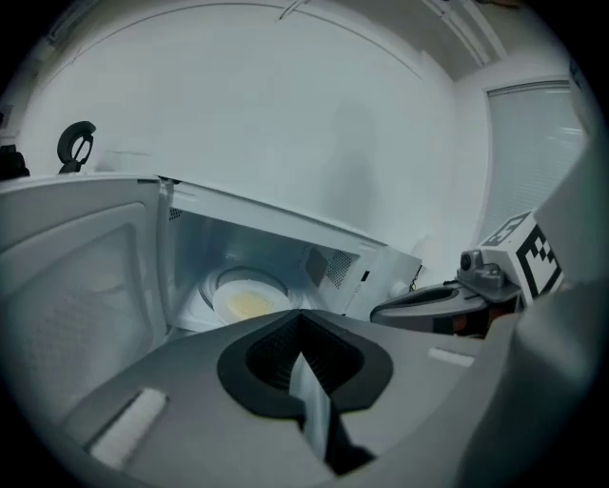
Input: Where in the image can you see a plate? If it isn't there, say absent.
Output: 248,304
